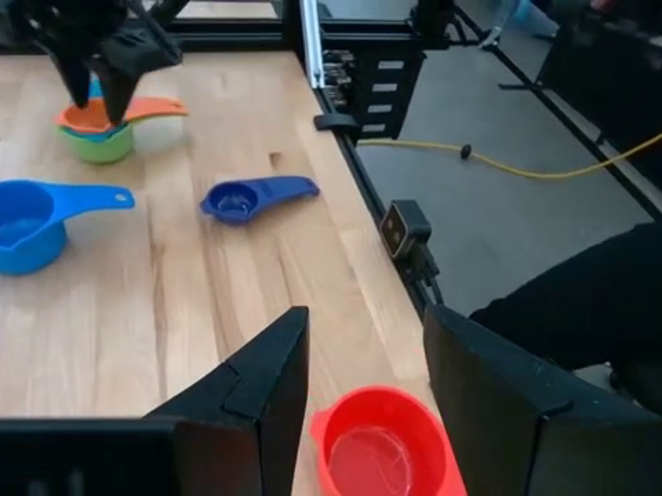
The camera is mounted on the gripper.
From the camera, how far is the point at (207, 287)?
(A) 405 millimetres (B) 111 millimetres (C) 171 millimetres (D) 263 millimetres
(A) 405 millimetres

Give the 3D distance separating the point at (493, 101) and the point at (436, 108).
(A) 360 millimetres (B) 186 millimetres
(A) 360 millimetres

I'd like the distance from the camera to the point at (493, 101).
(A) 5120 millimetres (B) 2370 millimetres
(B) 2370 millimetres

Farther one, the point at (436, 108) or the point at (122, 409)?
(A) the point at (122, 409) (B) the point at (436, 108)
(B) the point at (436, 108)

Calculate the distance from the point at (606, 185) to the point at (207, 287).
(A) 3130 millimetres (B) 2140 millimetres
(B) 2140 millimetres

